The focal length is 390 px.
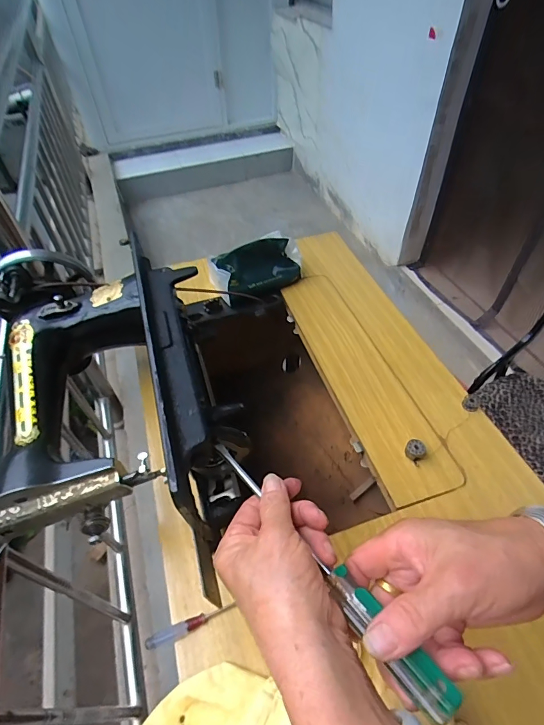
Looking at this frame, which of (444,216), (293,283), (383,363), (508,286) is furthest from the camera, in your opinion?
(444,216)

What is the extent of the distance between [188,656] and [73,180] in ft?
6.713

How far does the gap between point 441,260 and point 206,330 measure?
1.399 metres

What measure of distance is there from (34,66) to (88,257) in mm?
1062

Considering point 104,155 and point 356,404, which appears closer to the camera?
point 356,404

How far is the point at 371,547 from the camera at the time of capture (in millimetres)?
265

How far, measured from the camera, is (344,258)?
0.745m

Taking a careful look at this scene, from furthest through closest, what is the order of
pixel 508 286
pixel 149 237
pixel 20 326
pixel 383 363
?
pixel 149 237 → pixel 508 286 → pixel 383 363 → pixel 20 326

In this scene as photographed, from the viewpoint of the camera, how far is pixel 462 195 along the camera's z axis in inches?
60.03

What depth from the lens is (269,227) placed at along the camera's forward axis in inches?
85.25

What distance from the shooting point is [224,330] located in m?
0.808

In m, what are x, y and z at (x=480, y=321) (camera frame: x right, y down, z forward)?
(0.804, -0.157, 1.516)

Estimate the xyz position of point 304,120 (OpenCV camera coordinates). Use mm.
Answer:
(196, -1460, 2374)

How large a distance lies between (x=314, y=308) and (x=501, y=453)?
34.1 centimetres

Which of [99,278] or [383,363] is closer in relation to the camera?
[383,363]

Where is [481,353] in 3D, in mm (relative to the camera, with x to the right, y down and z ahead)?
(797, -35, 1495)

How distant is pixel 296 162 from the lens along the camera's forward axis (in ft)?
7.995

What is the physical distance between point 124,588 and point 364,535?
0.659m

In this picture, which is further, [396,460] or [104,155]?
[104,155]

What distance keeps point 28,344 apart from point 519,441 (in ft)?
2.963

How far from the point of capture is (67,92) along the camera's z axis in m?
2.133

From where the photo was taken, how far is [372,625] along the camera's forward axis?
0.737ft

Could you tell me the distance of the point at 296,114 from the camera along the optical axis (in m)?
2.477
